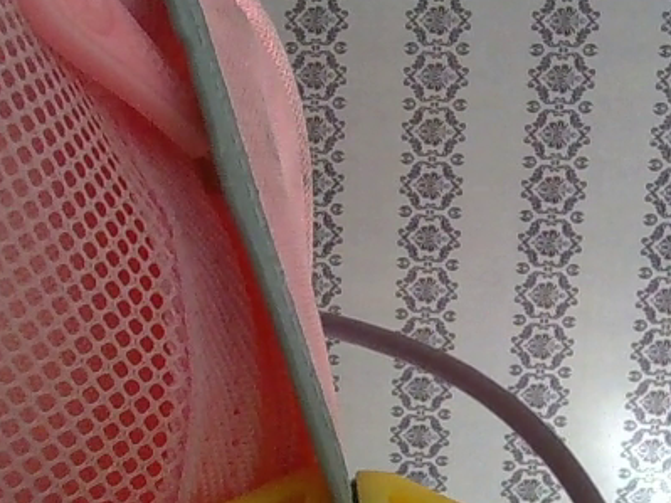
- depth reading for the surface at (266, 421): 0.101 m
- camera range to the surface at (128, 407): 0.091 m
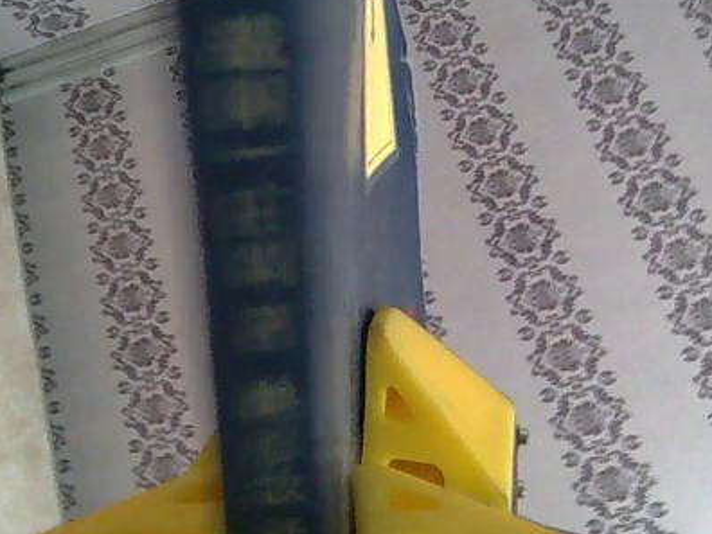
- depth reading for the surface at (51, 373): 0.728 m
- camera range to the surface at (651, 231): 0.701 m
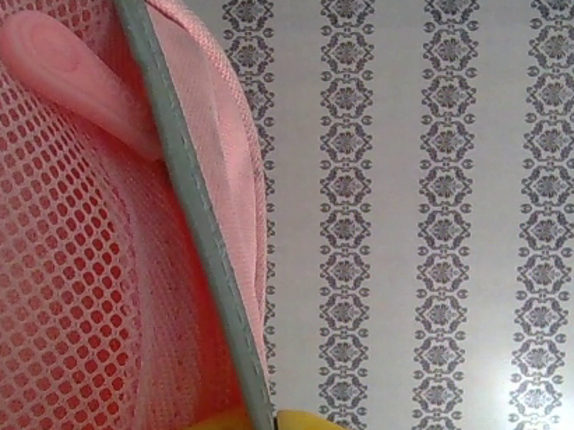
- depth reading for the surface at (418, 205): 0.762 m
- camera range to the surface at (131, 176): 0.096 m
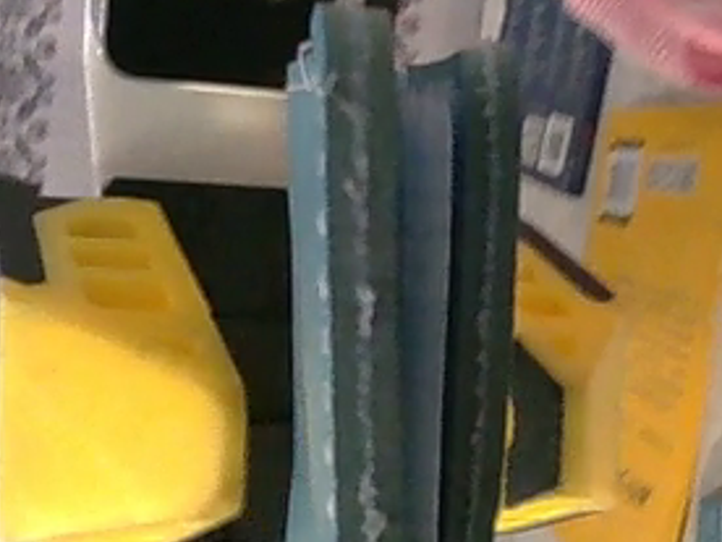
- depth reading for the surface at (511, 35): 0.660 m
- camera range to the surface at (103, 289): 0.133 m
